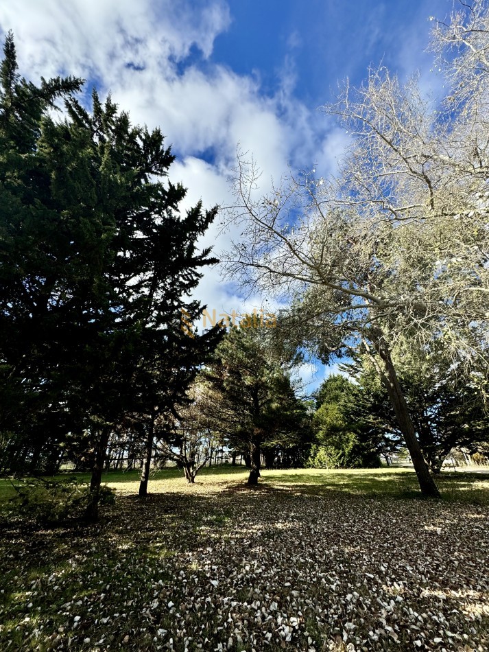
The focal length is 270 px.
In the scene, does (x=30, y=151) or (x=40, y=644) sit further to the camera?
(x=30, y=151)

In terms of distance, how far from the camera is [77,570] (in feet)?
16.0

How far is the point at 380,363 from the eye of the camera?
13812mm

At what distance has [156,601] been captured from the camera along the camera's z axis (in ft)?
13.0

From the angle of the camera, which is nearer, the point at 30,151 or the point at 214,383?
the point at 30,151

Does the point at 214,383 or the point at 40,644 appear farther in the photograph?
the point at 214,383

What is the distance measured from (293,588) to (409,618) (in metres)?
1.59

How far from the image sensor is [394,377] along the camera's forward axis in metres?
11.9

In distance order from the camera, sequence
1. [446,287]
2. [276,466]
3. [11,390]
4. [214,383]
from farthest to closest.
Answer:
[276,466]
[214,383]
[446,287]
[11,390]

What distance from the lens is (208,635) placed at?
10.9ft

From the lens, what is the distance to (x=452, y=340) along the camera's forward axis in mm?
5289

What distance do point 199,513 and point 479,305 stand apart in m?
10.0

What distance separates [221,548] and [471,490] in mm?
13623

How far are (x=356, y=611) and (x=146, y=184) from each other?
34.9 ft

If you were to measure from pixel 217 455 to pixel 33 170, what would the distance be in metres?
20.4

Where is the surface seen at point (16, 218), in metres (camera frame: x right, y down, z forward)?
(-4.89, -2.30, 5.84)

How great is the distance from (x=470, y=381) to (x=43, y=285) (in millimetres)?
16974

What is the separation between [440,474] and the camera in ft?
63.3

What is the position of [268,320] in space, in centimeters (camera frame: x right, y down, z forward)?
(79, -19, 897)

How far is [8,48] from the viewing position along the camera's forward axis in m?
6.50

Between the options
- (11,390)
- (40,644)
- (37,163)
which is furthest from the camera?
(37,163)

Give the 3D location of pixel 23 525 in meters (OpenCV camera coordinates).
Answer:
(-6.07, 5.48, 7.49)

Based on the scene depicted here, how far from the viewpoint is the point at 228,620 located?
140 inches
